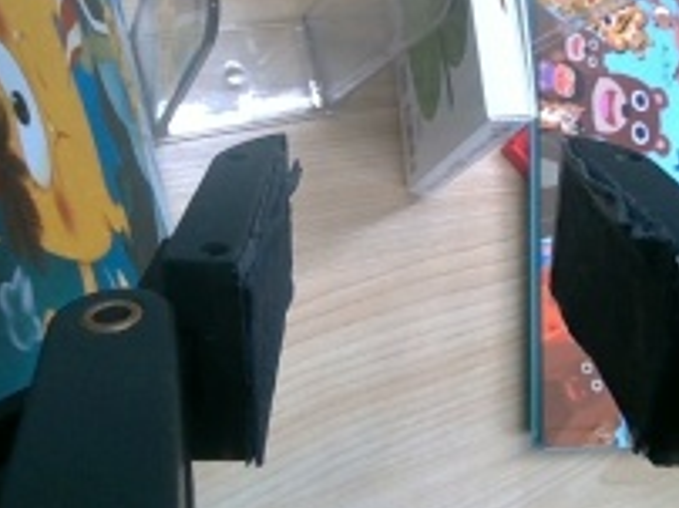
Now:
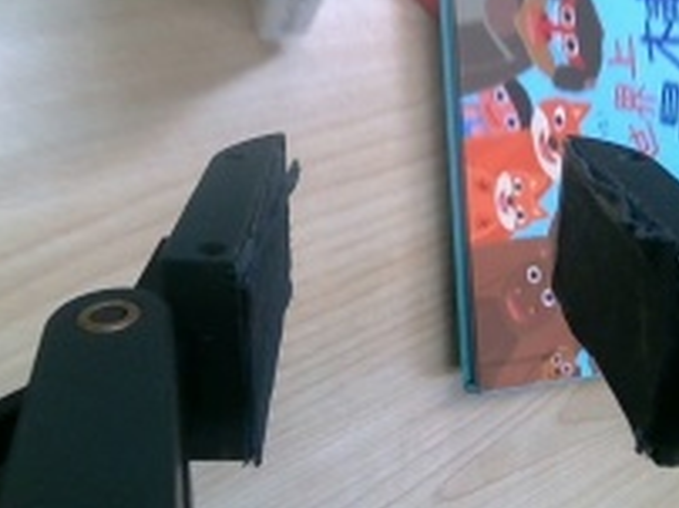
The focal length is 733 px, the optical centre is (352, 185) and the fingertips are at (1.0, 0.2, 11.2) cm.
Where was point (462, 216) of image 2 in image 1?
[537, 322]
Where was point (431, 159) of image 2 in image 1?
[517, 279]
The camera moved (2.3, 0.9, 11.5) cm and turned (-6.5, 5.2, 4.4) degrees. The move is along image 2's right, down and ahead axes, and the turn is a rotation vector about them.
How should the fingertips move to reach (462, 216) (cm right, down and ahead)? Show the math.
In image 1: (537, 322)
Lens distortion: small, but the parallax is too slight for a reliable depth
Estimated depth ≈ 23.9 cm
Right of the camera = (x − centre x) × depth / focal length = (462 − 352) × 23.9 / 733 = 3.6 cm
Down from the camera = (y − centre y) × depth / focal length = (216 − 185) × 23.9 / 733 = 1.0 cm
Offset = (right, down, depth) − fingertips = (3.6, 1.0, 23.9) − (1.0, 0.2, 11.2) = (2.6, 0.8, 12.7) cm
Between the fingers? no
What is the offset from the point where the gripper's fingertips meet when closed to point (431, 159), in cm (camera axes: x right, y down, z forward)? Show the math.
In image 1: (517, 279)
Lens distortion: small, but the parallax is too slight for a reliable depth
Estimated depth ≈ 25.8 cm
Right of the camera = (x − centre x) × depth / focal length = (431 − 352) × 25.8 / 733 = 2.8 cm
Down from the camera = (y − centre y) × depth / focal length = (159 − 185) × 25.8 / 733 = -0.9 cm
Offset = (right, down, depth) − fingertips = (2.8, -0.9, 25.8) − (1.0, 0.2, 11.2) = (1.8, -1.1, 14.6) cm
Between the fingers? no
